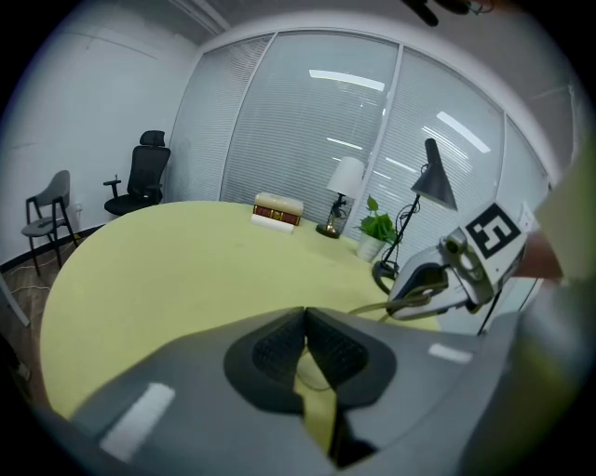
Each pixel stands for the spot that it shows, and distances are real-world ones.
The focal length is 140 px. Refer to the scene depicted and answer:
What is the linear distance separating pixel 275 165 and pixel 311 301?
966 mm

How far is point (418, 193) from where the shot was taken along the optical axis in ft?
0.983

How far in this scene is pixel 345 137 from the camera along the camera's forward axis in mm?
772

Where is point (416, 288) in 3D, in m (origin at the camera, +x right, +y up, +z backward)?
(0.154, -0.070, -0.150)

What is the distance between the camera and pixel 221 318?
0.517 feet

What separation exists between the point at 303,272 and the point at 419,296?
0.232 meters

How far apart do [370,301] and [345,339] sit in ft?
0.919

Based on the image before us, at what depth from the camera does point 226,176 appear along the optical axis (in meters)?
1.068

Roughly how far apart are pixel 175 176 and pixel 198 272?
72.83 inches

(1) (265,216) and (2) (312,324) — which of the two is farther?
(1) (265,216)

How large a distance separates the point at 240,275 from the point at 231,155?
116.7cm

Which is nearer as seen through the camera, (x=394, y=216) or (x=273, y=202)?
(x=273, y=202)

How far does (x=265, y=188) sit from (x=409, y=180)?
3.262ft

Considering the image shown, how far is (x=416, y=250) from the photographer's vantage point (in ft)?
2.698

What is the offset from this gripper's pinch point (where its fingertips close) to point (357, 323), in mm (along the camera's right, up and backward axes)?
(23, 5, 42)

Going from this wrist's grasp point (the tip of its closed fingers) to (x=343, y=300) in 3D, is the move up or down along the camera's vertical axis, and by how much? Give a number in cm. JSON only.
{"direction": "down", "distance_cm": 7.8}

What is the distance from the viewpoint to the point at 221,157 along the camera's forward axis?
1035mm

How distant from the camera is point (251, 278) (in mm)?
250

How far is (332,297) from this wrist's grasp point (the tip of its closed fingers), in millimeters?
181

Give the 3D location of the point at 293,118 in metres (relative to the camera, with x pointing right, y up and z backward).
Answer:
(-0.050, 0.832, -0.814)

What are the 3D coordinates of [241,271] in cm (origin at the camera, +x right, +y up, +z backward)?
(-11.6, -6.8, -26.0)

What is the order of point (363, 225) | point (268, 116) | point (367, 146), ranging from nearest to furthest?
1. point (363, 225)
2. point (367, 146)
3. point (268, 116)

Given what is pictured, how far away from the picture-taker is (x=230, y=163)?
1.027 m

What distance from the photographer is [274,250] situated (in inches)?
14.92

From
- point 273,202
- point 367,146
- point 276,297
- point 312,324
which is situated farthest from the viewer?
point 367,146

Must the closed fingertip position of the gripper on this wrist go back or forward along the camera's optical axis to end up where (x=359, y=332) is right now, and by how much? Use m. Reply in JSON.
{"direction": "back", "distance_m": 0.051}

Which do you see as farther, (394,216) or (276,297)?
(394,216)
